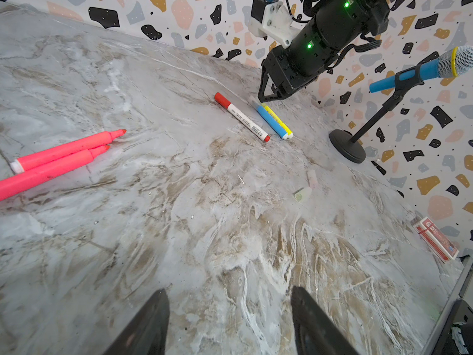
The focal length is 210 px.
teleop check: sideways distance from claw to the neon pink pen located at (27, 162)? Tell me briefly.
For the neon pink pen located at (27, 162): 8.0 in left.
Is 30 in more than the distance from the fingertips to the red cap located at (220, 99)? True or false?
True.
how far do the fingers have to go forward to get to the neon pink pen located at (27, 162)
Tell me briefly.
The neon pink pen located at (27, 162) is 5.2 in ahead.
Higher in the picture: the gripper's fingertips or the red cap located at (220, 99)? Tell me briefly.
The red cap located at (220, 99) is higher in the picture.
